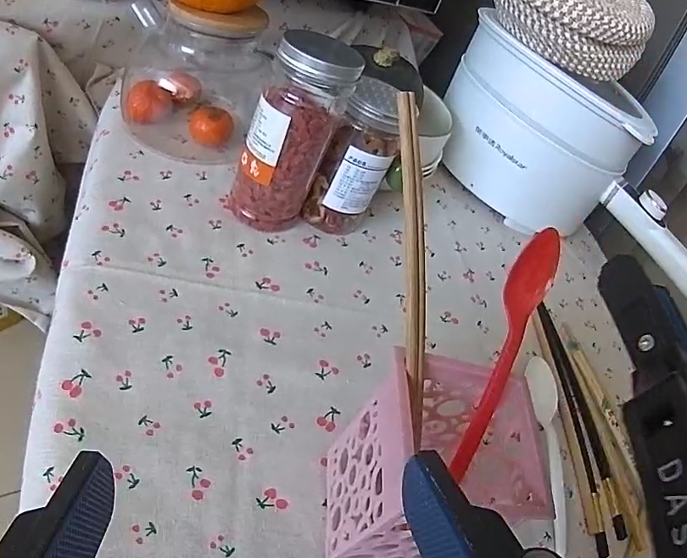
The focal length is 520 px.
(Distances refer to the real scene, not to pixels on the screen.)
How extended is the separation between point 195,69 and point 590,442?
17.61 inches

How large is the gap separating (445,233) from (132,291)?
0.305m

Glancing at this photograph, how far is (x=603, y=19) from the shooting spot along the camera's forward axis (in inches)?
14.93

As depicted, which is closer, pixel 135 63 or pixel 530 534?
pixel 530 534

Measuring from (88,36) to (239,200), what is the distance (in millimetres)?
251

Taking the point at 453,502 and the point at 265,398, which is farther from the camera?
the point at 265,398

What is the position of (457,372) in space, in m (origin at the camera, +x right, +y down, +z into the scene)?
(0.054, 0.043, 0.239)

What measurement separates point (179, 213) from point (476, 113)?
0.322 m

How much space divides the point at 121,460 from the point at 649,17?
57.2 cm

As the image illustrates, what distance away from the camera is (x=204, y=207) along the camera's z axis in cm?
39.4

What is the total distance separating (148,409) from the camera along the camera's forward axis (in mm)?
267

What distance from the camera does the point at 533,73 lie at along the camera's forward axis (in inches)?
17.74

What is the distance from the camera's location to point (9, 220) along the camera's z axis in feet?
1.591

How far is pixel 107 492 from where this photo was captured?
0.100 metres

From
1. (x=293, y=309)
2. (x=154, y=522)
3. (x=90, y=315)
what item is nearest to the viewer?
(x=154, y=522)

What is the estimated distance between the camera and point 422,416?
241mm

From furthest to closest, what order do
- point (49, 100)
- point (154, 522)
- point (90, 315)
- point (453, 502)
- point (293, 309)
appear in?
point (49, 100) > point (293, 309) > point (90, 315) > point (154, 522) > point (453, 502)

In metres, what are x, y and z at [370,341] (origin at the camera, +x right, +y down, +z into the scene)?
(0.019, 0.044, 0.368)

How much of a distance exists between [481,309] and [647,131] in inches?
10.60

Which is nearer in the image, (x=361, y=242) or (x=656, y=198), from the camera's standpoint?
(x=361, y=242)

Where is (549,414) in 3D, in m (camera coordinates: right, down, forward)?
(0.168, 0.103, 0.385)

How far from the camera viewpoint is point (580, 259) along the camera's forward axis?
0.588 metres

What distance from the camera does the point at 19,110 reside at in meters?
0.407
